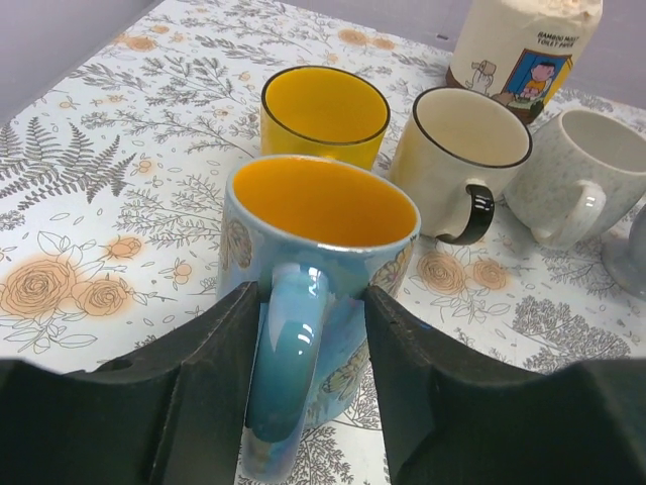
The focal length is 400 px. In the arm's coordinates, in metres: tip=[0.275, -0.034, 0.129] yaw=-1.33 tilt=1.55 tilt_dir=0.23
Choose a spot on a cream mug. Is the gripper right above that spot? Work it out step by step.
Cream mug: at (581, 179)
Spot straight below the gripper: (311, 294)
Offset right in the picture ≈ 0.202 m
Offset up in the picture ≈ 0.135 m
Picture right, in the arm's axes = (cos(yaw), sin(yaw)) = (cos(-1.33), sin(-1.33)) = (0.238, -0.971)
Picture up, in the arm's axes = (-sin(yaw), cos(yaw)) = (0.971, 0.238)
Move = offset right · picture right + offset up · picture up = 0.202 · (0.238, -0.971) + 0.135 · (0.971, 0.238) = (0.179, -0.164) m
Target = tip + move = (0.275, -0.034) + (0.179, -0.164) = (0.454, -0.198) m
Length of the move = √(0.179² + (-0.164)²) = 0.243 m
Lined up (within 0.02 m)? 0.243 ≥ 0.02, so no
